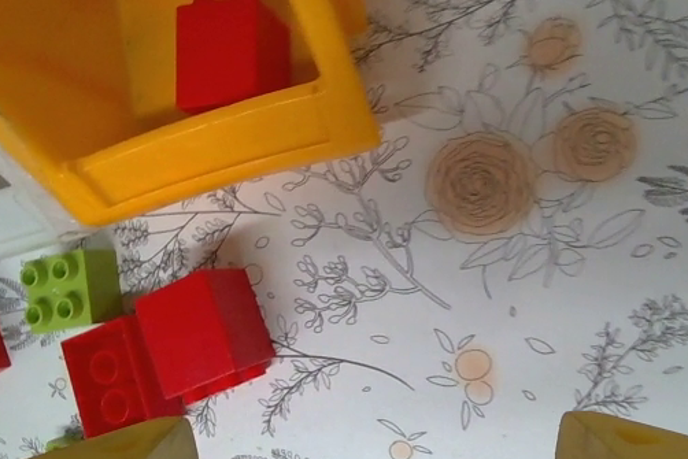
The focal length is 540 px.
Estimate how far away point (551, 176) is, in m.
0.190
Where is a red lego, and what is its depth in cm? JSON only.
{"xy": [233, 43], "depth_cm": 18.6}
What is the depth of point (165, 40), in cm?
23.1
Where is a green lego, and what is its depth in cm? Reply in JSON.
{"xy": [71, 287], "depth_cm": 21.9}
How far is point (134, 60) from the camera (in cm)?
23.4
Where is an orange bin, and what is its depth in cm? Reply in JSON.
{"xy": [56, 47], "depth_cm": 19.7}
